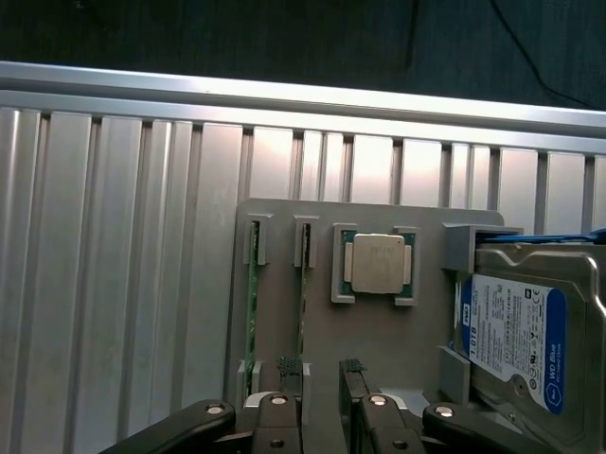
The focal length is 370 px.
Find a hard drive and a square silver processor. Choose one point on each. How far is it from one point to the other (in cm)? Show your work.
Hard drive: at (531, 311), depth ≈ 19.3 cm
Square silver processor: at (377, 267), depth ≈ 27.2 cm
Difference in the image plane ≈ 6.7 cm
Depth difference = 27.2 - 19.3 = 7.9 cm
Total distance = √(difference in the image plane² + depth difference²) = √(6.7² + 7.9²) = 10.4 cm
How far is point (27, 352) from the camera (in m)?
0.28
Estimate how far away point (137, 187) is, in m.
0.29
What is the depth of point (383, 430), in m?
0.09
